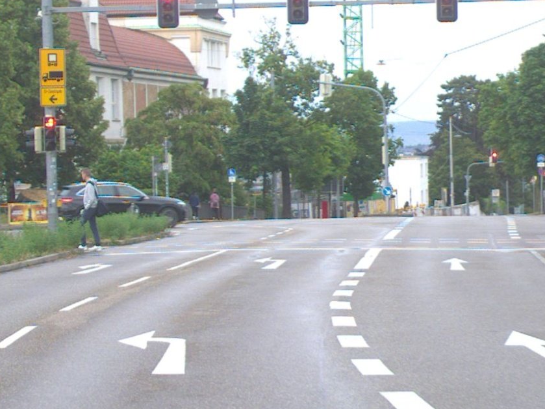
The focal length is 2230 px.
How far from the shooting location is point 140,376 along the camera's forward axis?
56.8ft

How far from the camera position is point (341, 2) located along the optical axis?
5304cm

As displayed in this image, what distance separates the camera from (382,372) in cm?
1759

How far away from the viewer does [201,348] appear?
20074 mm

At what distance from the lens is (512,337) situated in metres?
21.7

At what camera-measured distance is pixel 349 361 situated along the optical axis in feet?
61.7
